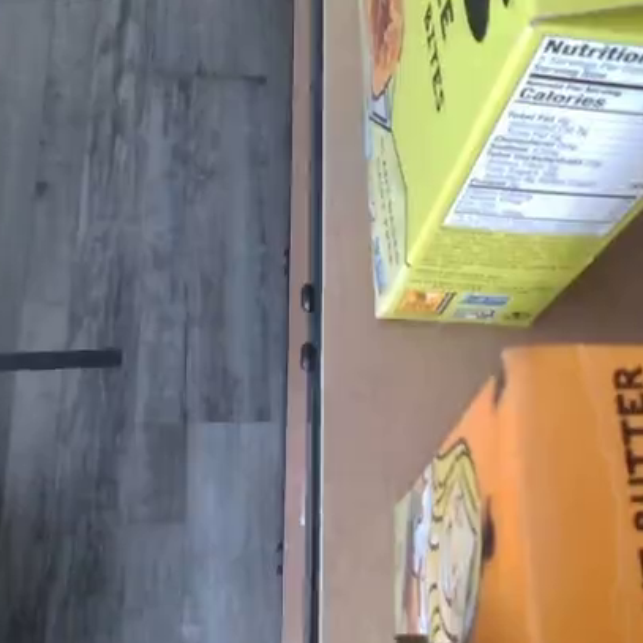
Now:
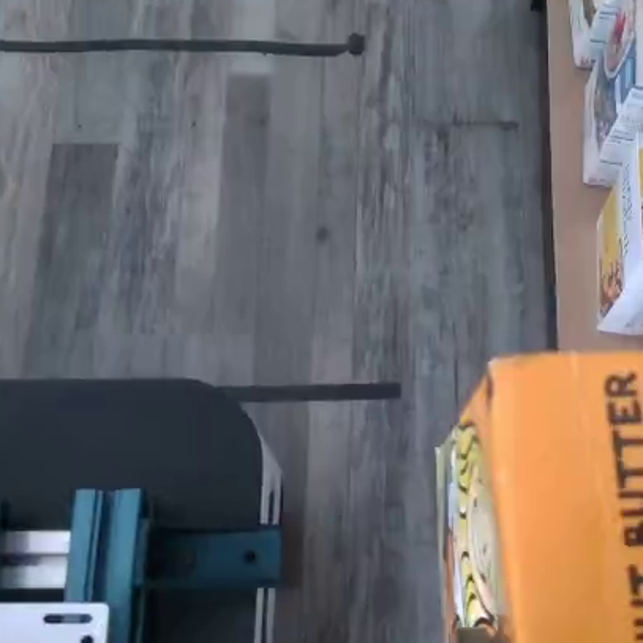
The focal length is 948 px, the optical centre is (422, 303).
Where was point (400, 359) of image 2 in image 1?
[123, 323]
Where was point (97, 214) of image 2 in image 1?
out of view
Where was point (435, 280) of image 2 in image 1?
[167, 240]
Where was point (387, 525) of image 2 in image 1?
[98, 502]
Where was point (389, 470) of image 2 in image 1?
[103, 443]
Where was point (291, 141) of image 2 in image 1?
[12, 86]
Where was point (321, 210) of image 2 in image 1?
[42, 162]
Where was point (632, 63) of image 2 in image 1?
hidden
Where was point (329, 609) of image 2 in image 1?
[25, 595]
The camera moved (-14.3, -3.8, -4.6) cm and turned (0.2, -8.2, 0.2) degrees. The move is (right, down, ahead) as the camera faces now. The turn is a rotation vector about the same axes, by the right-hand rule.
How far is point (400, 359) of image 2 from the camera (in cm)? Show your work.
In image 1: (123, 323)
Lens distortion: small
With the camera's turn undone = (123, 323) rotated by (-0.2, 8.2, -0.2) degrees = (267, 326)
Disparity in x = 267 − 400 = -133 px
Pixels from centre = 267 − 422 = -155 px
Depth = (focal length × move right − pixels from centre × move ahead) ÷ disparity = (948 × (-14.3) − (-155) × (-4.6)) ÷ (-133) = (-13556.4 − 713) ÷ (-133) = -14269.4 ÷ (-133) = 107.3 cm
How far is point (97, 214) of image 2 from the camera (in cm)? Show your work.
In image 1: out of view, so can't triangulate
Depth ≈ 116.3 cm
